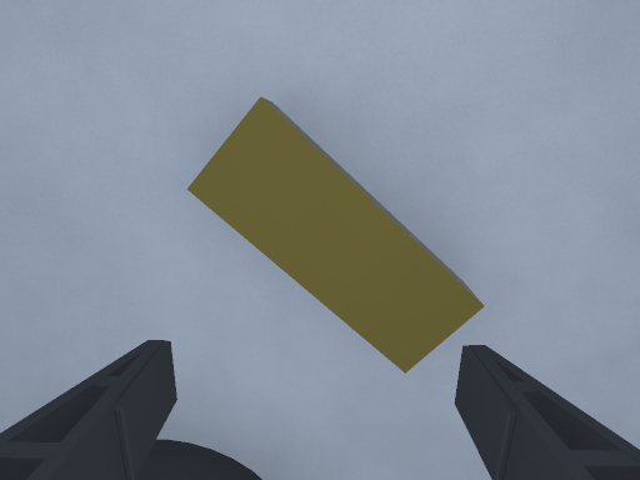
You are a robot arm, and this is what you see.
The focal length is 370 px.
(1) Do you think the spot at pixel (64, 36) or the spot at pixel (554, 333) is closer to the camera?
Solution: Closer: the spot at pixel (64, 36)
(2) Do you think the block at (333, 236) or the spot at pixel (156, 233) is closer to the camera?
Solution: Closer: the block at (333, 236)
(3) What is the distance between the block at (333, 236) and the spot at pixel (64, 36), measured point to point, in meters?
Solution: 0.100 metres
